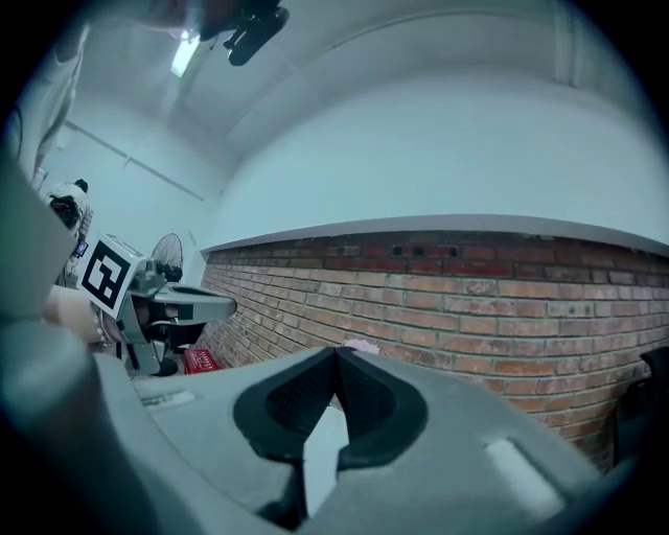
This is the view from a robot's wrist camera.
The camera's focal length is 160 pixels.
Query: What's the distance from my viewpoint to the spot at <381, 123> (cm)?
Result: 66.0 cm
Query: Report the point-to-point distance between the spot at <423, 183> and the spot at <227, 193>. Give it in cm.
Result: 236.8 cm
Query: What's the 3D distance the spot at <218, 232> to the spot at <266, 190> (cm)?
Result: 79.9 cm
